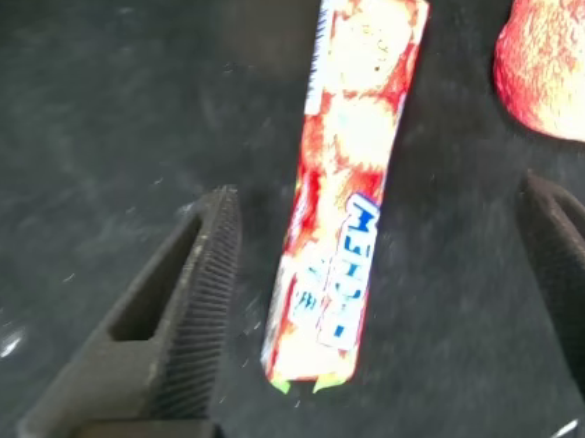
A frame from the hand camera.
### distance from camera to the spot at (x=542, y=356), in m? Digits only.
0.192

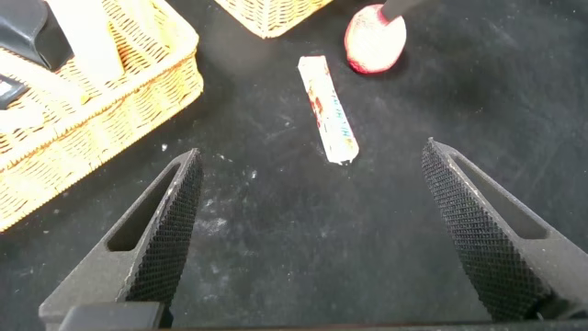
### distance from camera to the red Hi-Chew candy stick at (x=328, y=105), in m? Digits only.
0.311

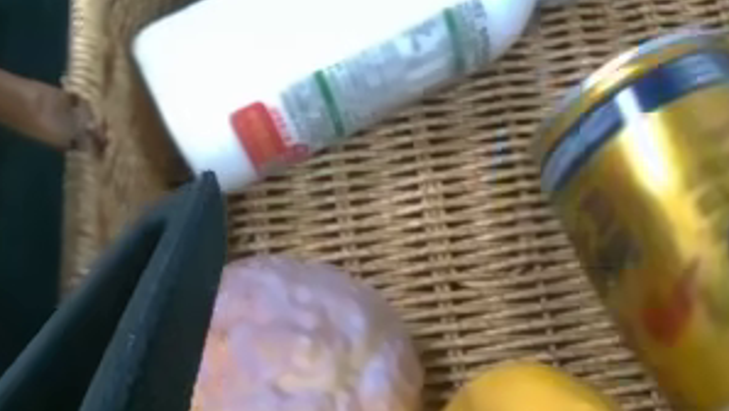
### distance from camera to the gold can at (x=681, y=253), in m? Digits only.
0.193

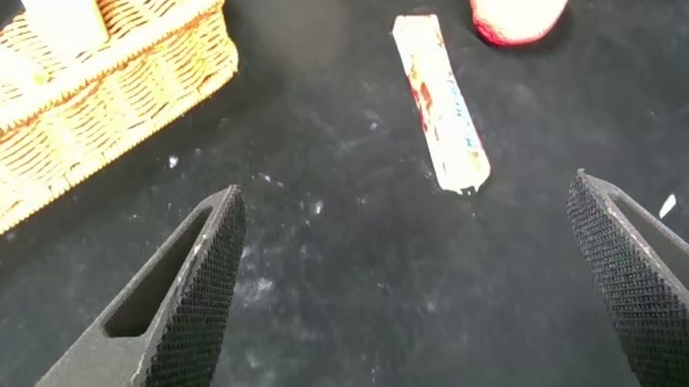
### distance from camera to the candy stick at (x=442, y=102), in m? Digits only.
0.278

